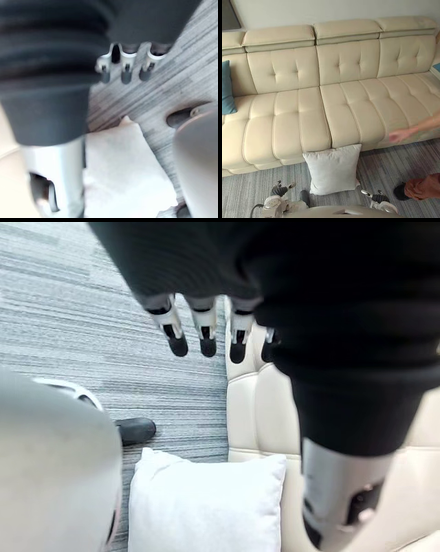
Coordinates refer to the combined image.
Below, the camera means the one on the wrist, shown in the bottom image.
Is the point at 341,520 nearer the camera than the point at 100,499 is? Answer: yes
What depth would a depth sensor at the camera report for the white cushion at 206,511? I need it in centimeters. Answer: Roughly 32.6 centimeters from the viewpoint.
Checking: how far is the point at 188,416 from my camera right now? I need it in centimeters. Answer: 61.2 centimeters from the camera.
Please report the distance between the lens and the point at 95,439. I need it in centimeters. Answer: The depth is 14.9 centimeters.
depth of the point at 92,466
I need it in centimeters. Answer: It's about 14.3 centimeters away.
how far past the point at 269,408 is the point at 43,374, depth-wise
I need it in centimeters. Answer: About 6.5 centimeters.
How far is the point at 100,499 away from the point at 95,439? I need it in centimeters. Answer: I'd say 4.2 centimeters.
distance from the white cushion at 206,511 to the point at 43,374? I need it in centimeters. Answer: Around 47.4 centimeters, point to point.
